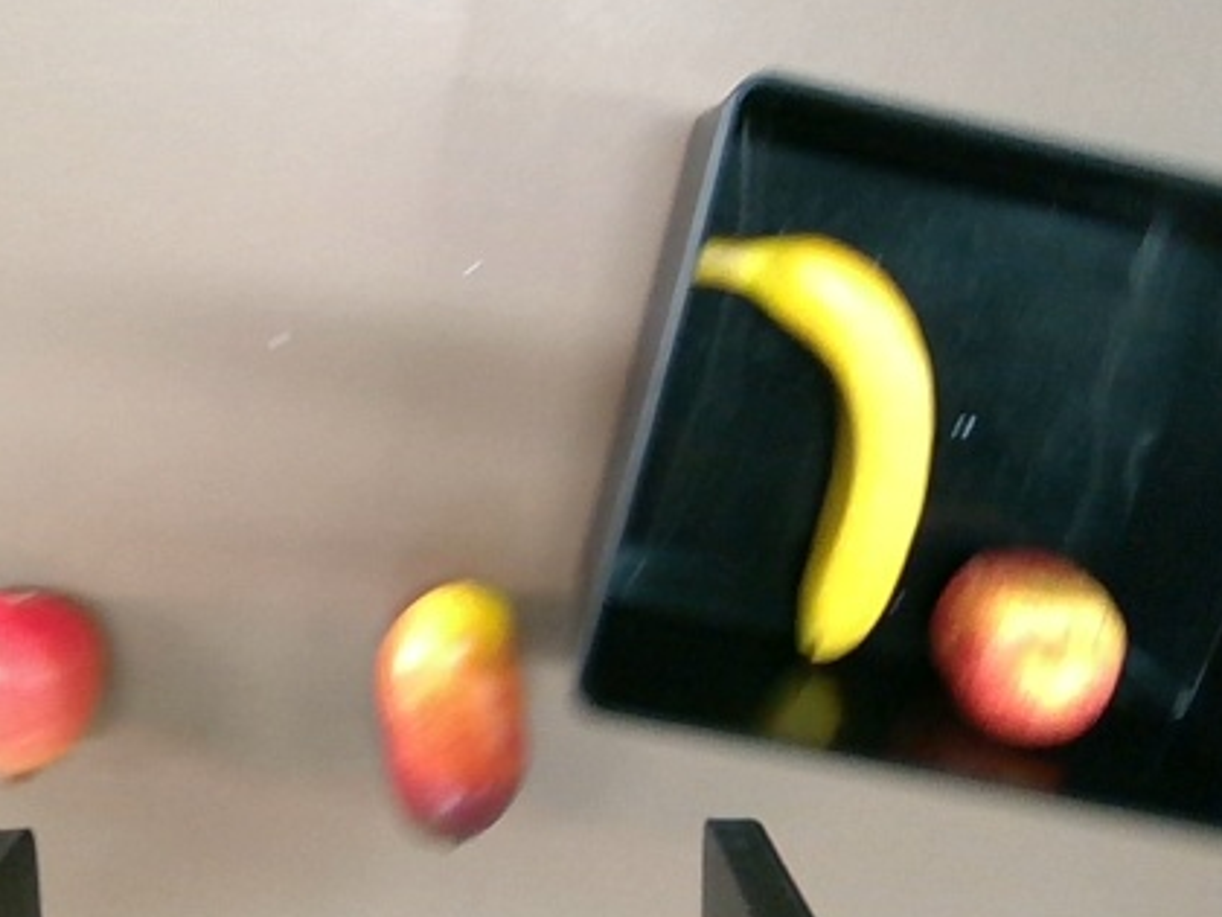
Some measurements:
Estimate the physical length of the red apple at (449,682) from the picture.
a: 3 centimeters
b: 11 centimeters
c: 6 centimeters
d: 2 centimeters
b: 11 centimeters

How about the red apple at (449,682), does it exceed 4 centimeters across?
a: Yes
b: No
a: Yes

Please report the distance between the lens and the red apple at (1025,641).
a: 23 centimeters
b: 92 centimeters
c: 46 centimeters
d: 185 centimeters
c: 46 centimeters

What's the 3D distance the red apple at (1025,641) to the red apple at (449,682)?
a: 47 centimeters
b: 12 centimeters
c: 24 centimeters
c: 24 centimeters

